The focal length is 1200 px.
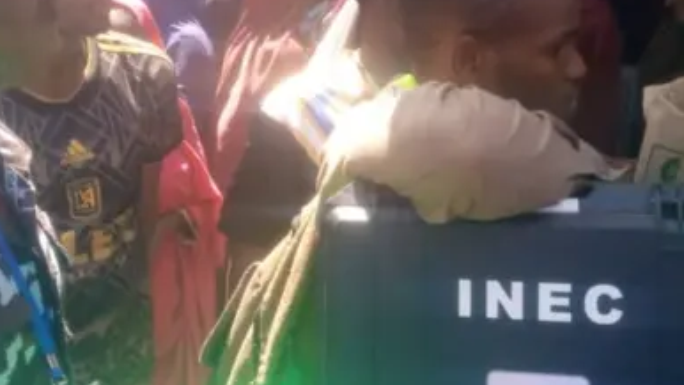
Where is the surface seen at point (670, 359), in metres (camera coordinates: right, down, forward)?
(0.24, 0.12, 0.88)

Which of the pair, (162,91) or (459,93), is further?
(162,91)

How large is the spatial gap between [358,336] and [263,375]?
439 millimetres

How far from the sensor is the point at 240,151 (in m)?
2.14

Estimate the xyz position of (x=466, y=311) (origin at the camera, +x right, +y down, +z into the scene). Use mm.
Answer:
(96, 91, 921)

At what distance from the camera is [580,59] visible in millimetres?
1378

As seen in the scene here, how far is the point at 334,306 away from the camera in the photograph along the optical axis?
3.15 feet

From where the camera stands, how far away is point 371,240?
948mm

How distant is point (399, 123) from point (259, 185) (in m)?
1.05

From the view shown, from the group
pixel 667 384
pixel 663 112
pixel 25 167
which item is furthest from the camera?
pixel 25 167

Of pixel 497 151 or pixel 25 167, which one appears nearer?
pixel 497 151

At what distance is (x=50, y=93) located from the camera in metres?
1.93

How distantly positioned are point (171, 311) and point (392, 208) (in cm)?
137

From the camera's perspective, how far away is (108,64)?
6.64 feet

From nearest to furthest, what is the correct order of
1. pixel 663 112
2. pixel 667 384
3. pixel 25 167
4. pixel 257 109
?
pixel 667 384, pixel 663 112, pixel 25 167, pixel 257 109

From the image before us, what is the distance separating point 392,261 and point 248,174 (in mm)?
1149

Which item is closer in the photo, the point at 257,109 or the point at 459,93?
the point at 459,93

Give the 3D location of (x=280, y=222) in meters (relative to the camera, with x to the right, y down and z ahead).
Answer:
(-0.09, 0.05, 1.82)

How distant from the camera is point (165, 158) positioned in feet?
7.27

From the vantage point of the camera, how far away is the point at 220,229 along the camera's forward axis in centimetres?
221

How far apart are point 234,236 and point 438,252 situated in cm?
121

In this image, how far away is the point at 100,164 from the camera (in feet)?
6.50

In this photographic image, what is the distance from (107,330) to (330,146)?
976 millimetres
